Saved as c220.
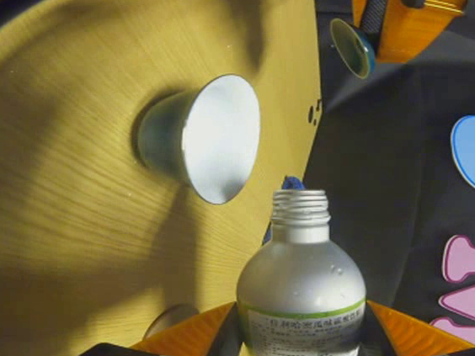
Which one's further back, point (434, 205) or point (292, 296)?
point (434, 205)
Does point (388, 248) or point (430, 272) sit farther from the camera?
point (388, 248)
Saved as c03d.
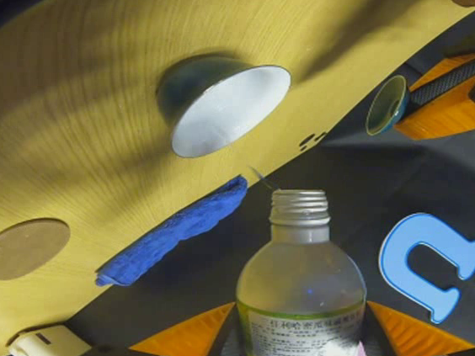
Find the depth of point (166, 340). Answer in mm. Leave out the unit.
93
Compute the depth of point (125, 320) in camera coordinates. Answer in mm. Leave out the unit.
404
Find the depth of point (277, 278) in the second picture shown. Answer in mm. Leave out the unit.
100
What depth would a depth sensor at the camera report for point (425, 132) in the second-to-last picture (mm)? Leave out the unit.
463
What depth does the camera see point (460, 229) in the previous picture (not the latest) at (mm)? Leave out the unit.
344
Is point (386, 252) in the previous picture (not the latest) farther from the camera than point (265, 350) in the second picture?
yep
